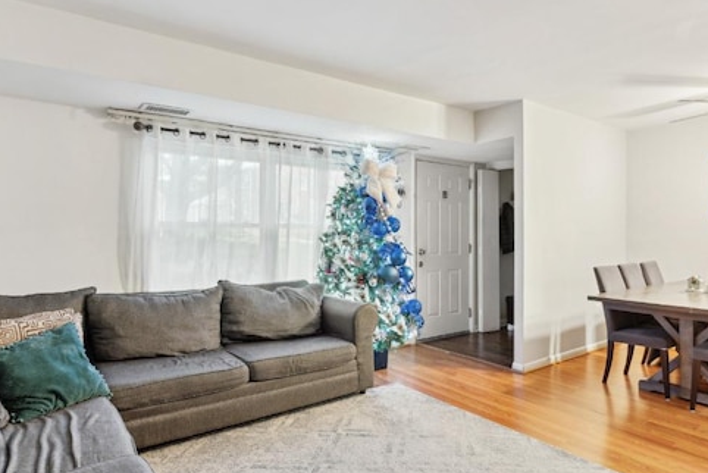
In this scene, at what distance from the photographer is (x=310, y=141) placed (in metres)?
4.32

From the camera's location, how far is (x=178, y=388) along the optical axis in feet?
8.45

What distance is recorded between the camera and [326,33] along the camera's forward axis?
2.77m

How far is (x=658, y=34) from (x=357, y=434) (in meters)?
3.02

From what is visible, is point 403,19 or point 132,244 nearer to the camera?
point 403,19

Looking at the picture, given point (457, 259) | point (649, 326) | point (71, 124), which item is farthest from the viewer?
point (457, 259)

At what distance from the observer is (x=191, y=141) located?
144 inches

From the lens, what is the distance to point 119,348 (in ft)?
9.22

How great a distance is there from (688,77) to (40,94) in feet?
15.2

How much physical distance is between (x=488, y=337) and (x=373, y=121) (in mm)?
3121

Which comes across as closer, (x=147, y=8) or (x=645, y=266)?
(x=147, y=8)

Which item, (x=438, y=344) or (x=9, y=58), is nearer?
(x=9, y=58)

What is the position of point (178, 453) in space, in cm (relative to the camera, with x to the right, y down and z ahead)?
(-98, 121, 255)

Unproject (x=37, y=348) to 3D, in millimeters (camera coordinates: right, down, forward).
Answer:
(-1559, 553, 2235)

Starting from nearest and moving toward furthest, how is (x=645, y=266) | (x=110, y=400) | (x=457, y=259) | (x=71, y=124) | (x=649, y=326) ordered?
1. (x=110, y=400)
2. (x=71, y=124)
3. (x=649, y=326)
4. (x=645, y=266)
5. (x=457, y=259)

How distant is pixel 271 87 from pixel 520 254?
2579 mm

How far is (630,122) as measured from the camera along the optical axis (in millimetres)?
5004

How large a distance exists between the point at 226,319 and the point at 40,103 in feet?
6.42

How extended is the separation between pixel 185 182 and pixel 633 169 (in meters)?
4.92

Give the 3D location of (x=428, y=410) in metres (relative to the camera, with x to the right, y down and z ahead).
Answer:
(0.51, 1.21, 3.20)

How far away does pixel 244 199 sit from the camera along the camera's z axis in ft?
12.9

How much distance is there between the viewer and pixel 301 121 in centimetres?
364

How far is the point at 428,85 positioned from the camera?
3.76 m
